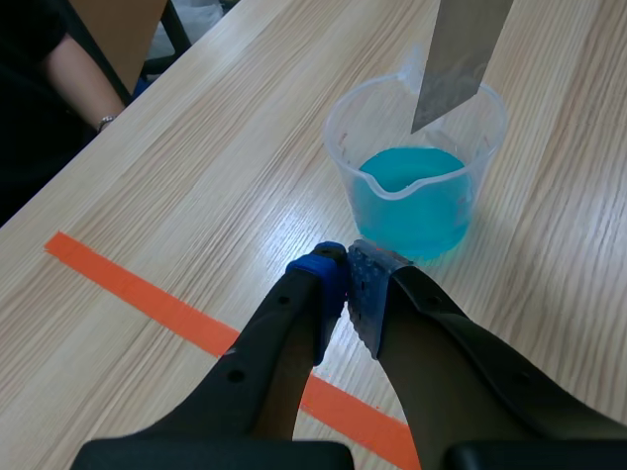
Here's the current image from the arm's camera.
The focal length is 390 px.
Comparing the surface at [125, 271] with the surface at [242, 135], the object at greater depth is the surface at [242, 135].
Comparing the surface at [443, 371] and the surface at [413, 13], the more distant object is the surface at [413, 13].
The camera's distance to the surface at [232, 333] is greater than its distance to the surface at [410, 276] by 6 inches.
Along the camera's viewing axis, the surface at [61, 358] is 10 inches out.
